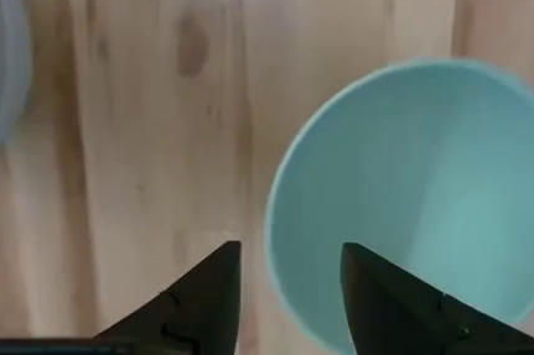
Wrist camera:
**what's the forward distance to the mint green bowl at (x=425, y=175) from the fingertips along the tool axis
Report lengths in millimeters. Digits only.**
142

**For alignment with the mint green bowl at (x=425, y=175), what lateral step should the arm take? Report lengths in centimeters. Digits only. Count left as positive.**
-9.1

